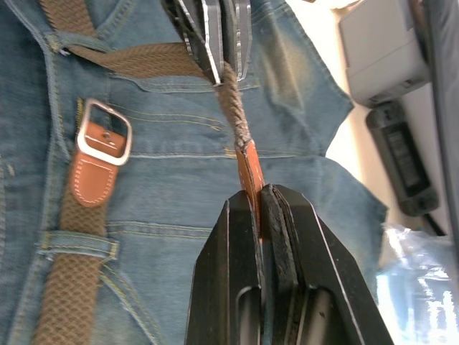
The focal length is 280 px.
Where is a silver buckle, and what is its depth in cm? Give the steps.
Pixel: (115, 161)
Edge pixels: (81, 123), (131, 143)
Span in pixels = √((131 − 81)² + (143 − 123)²) = 54 px
Actual span ≈ 3.8 cm
Depth = focal length × actual span ÷ span in pixels = 280 × 3.8 ÷ 54 = 19.7 cm
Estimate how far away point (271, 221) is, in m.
0.074
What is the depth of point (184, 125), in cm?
27.4
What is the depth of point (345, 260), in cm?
6.4
